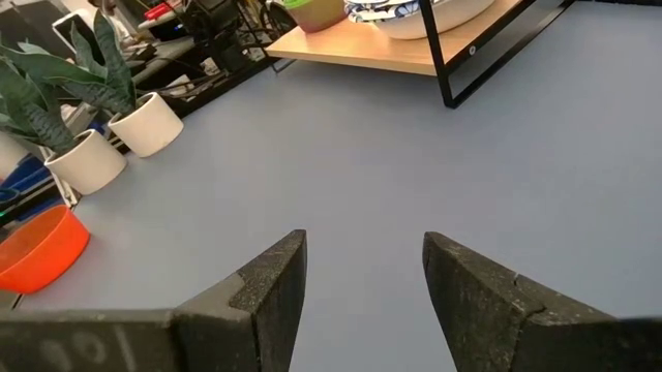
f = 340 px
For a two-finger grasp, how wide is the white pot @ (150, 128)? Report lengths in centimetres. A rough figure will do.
9
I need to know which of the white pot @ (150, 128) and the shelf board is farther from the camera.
white pot
